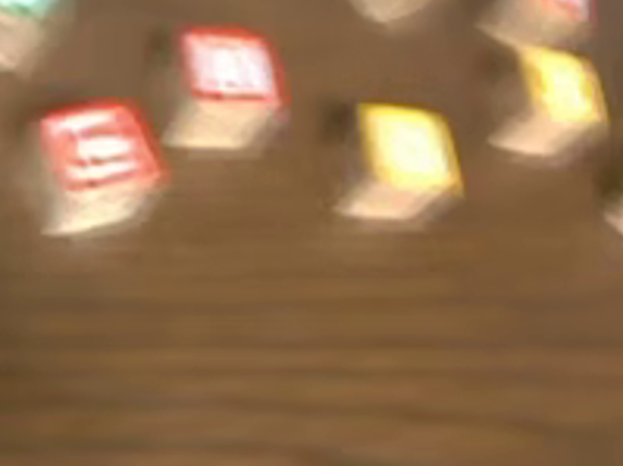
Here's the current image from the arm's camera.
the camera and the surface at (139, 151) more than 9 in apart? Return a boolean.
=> True
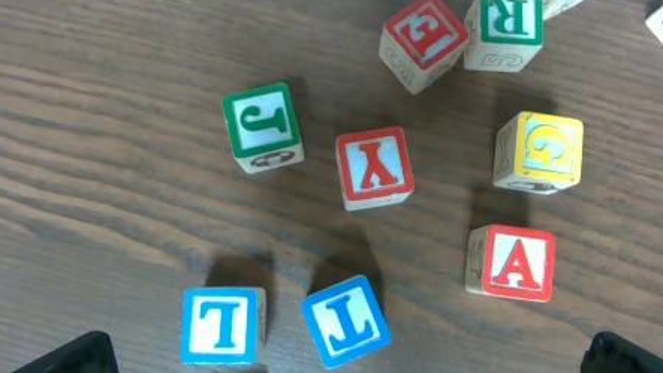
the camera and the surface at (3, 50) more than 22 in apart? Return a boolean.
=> False
